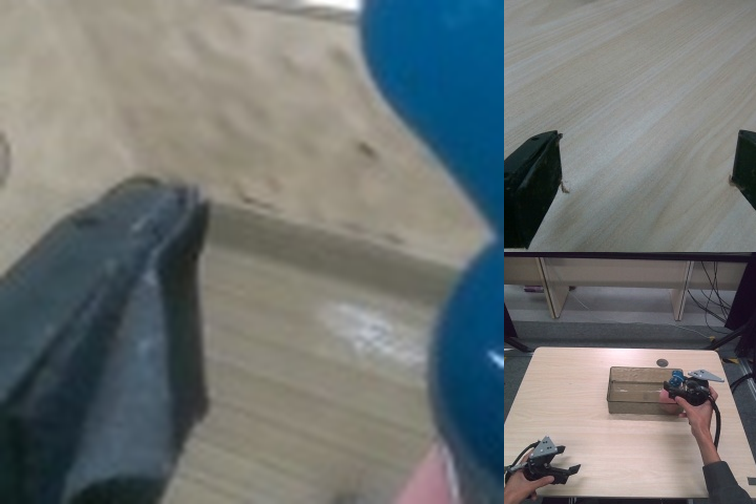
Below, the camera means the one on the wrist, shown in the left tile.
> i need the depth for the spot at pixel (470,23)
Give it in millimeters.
63 millimeters
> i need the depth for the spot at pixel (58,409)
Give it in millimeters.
76 millimeters
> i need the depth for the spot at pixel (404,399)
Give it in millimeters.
265 millimeters
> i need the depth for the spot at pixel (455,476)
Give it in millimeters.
103 millimeters
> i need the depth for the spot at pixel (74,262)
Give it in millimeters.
89 millimeters
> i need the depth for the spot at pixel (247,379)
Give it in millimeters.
283 millimeters
